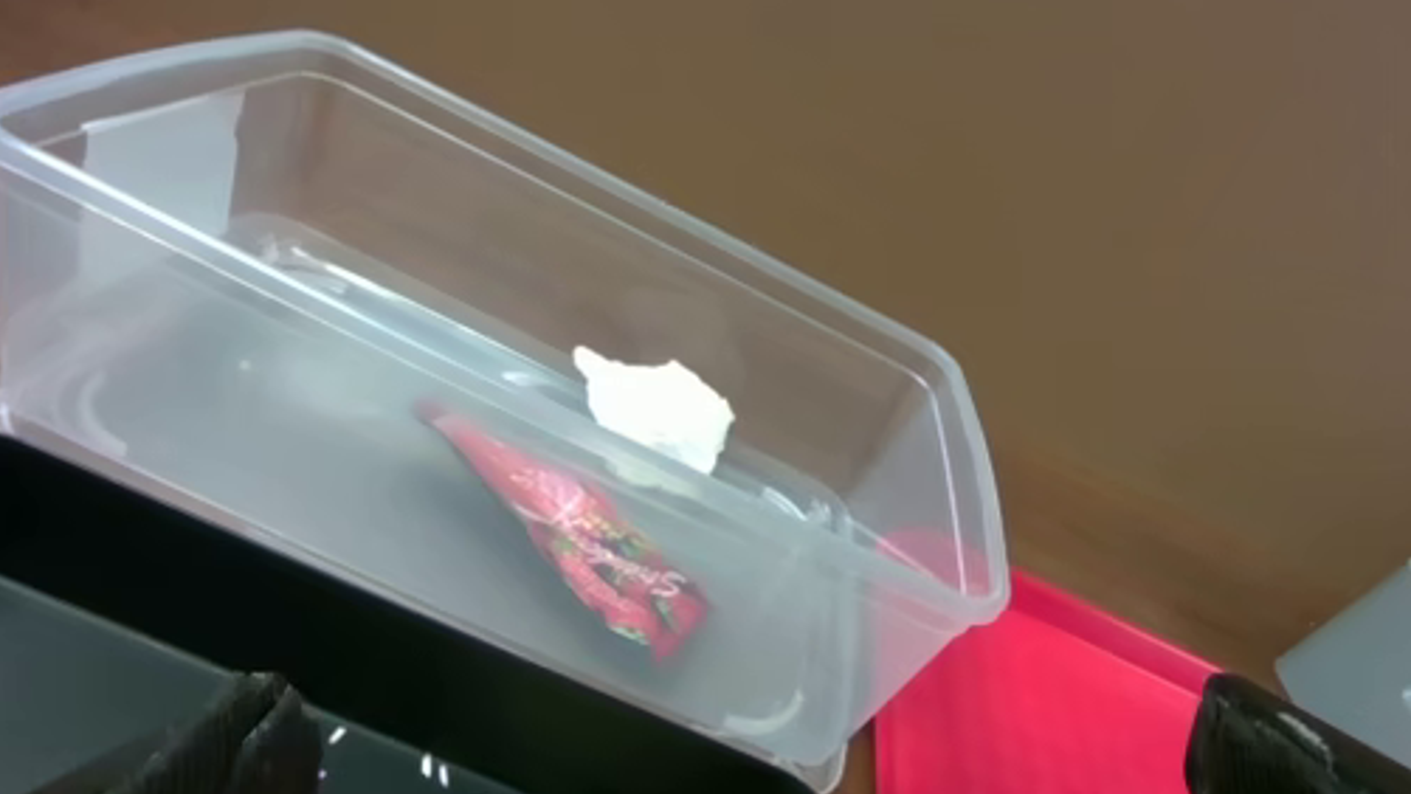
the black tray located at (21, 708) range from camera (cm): 22
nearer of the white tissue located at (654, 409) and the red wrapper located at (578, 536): red wrapper
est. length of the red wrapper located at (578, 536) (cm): 10
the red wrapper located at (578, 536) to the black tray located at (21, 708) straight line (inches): 6
